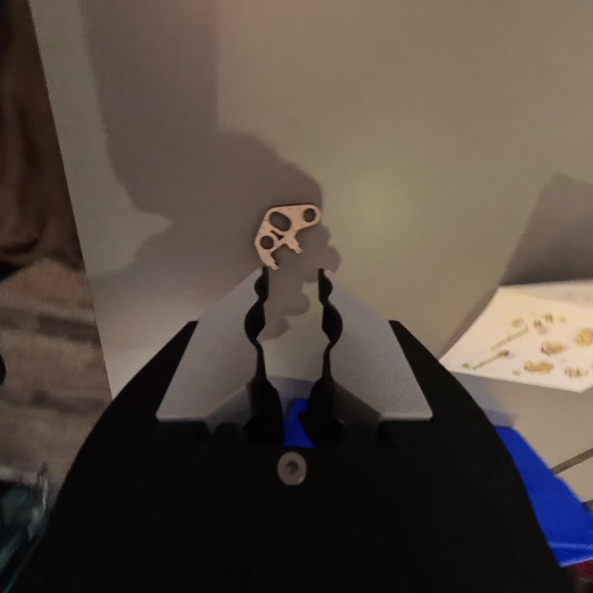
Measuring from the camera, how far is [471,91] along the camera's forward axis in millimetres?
114

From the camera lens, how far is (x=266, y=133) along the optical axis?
12.3cm

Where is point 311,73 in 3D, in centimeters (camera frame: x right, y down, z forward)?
(0.7, -9.8, 10.9)

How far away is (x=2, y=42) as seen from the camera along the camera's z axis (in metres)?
0.108

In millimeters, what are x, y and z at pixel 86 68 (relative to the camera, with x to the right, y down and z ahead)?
(-91, -99, 108)

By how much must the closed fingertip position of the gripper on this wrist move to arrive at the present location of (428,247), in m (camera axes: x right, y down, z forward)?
(0.085, -0.016, 0.007)

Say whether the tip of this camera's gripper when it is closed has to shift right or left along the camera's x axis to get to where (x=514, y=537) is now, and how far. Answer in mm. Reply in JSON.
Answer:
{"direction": "right", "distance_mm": 39}

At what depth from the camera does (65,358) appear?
1.137m

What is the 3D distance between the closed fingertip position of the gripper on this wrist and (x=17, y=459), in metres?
2.666

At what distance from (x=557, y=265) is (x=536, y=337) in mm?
67

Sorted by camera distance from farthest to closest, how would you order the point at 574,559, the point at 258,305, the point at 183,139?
the point at 574,559 → the point at 183,139 → the point at 258,305

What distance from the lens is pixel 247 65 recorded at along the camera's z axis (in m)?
0.108

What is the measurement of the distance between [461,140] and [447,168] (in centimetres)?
1.3

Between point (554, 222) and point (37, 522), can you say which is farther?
point (37, 522)

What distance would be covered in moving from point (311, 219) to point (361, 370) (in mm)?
100

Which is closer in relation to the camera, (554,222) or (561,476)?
(554,222)

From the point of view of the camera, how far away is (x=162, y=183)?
0.135 m

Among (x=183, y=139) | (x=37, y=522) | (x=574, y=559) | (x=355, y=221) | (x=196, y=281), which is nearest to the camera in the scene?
(x=183, y=139)

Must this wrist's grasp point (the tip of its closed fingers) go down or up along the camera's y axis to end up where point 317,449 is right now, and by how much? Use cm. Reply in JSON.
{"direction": "down", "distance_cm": 4.8}

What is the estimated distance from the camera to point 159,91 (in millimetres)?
113

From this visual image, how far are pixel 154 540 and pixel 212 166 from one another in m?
0.142

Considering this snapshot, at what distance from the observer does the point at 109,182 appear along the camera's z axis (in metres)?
0.134

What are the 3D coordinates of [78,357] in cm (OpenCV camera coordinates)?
(-99.4, 27.8, 113.5)

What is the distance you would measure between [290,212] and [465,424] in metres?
0.123

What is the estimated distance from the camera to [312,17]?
0.327ft

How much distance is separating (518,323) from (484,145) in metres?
0.140

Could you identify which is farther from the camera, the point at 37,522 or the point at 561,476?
the point at 37,522
